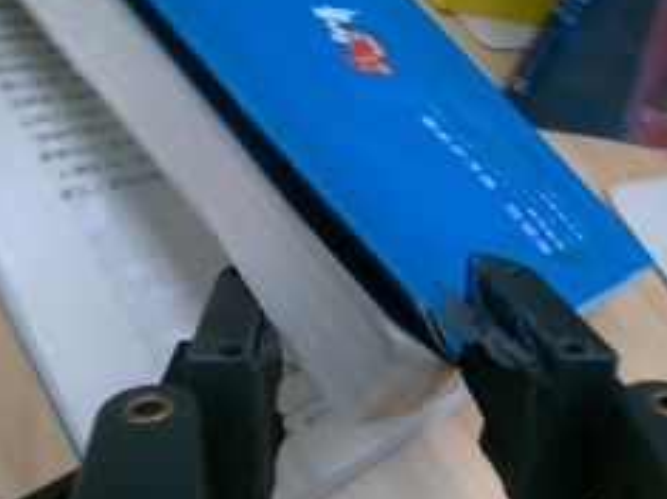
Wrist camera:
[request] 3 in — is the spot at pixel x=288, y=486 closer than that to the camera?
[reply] Nope
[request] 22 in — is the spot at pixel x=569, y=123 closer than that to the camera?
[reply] Yep
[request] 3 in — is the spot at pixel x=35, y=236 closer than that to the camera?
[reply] Nope
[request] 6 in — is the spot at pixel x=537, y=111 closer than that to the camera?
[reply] Nope
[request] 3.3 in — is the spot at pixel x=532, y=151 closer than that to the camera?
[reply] Nope
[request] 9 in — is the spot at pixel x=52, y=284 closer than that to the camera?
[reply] Yep
